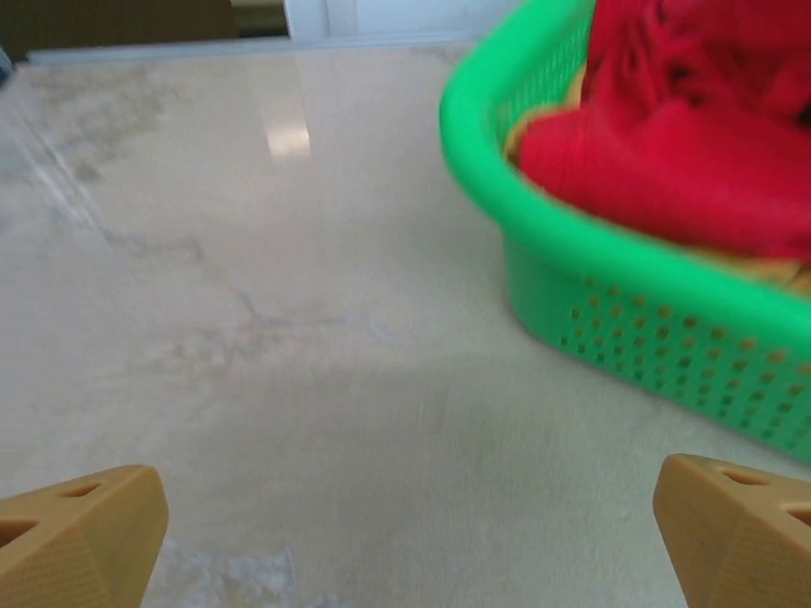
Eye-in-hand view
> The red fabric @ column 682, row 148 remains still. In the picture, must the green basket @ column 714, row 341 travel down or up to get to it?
up
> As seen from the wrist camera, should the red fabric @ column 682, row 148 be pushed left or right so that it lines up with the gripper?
left
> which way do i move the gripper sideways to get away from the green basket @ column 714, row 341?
left
